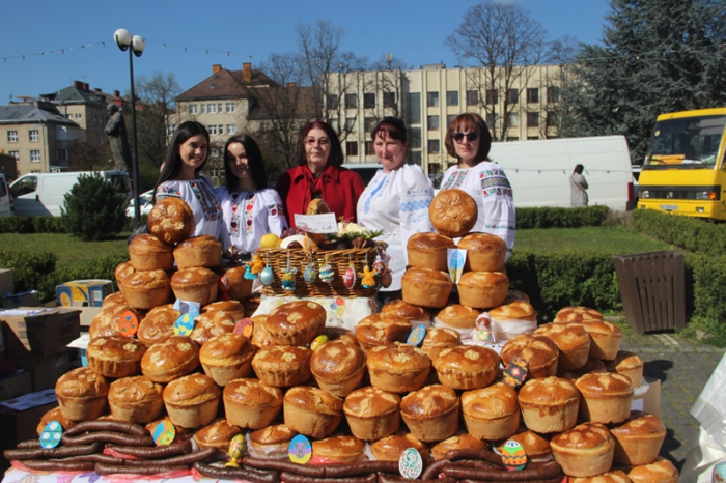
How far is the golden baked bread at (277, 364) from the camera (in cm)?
272.5
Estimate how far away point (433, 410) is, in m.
2.543
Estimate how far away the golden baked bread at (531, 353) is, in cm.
268.9
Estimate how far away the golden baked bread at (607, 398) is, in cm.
258.6
